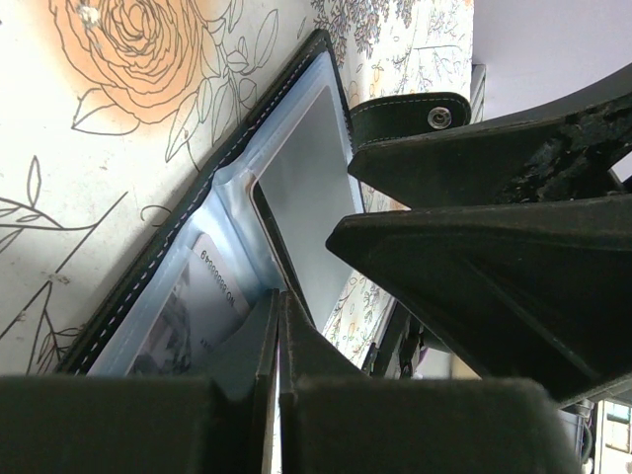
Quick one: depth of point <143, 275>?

Around 9.4cm

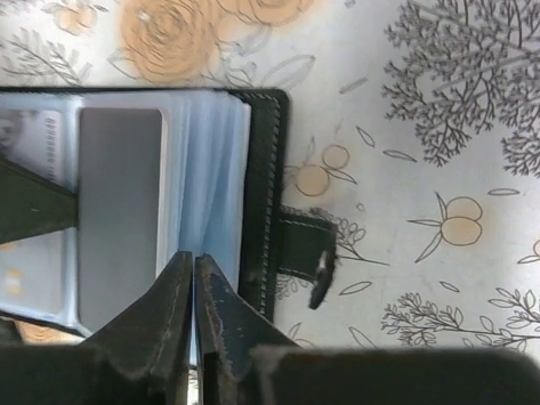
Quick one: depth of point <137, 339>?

Around 7.9cm

